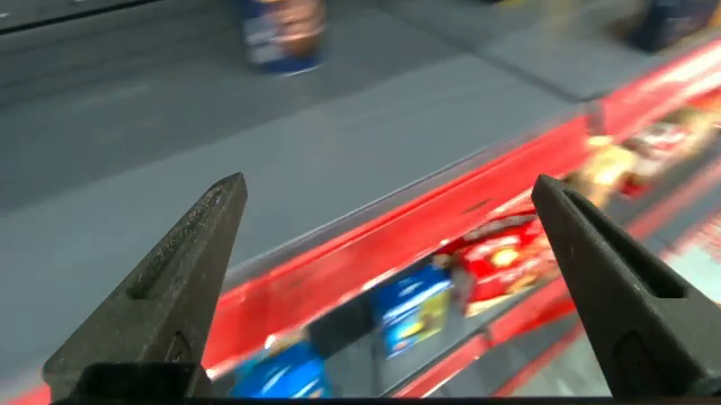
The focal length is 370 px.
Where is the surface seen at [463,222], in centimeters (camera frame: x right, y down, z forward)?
(6.4, 0.8, 22.6)

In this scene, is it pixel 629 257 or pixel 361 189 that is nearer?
pixel 629 257

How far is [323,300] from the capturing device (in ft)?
0.61

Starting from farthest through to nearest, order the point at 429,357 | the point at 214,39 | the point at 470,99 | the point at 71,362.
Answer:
the point at 429,357
the point at 214,39
the point at 470,99
the point at 71,362

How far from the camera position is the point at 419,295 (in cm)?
48.3

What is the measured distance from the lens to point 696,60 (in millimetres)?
308

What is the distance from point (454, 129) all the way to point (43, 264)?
246 mm

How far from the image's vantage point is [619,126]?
0.28m

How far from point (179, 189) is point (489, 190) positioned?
18.9cm

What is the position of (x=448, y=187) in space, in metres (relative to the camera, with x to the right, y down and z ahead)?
(0.053, -0.013, 0.219)

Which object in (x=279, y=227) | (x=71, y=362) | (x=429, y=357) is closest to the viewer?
(x=71, y=362)

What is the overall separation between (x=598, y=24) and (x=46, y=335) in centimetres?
47.2

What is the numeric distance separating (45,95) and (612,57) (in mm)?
467

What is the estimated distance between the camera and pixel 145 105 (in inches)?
11.46

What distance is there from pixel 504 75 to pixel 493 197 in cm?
11.5

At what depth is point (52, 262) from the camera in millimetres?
194

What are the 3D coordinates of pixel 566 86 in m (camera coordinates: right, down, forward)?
(0.155, -0.091, 0.276)

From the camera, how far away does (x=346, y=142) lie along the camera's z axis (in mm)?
246

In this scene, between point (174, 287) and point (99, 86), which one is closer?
point (174, 287)

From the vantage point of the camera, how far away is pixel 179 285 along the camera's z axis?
8.1 cm

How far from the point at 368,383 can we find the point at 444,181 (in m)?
0.42

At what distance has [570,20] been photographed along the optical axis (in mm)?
359

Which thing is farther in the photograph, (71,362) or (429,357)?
(429,357)
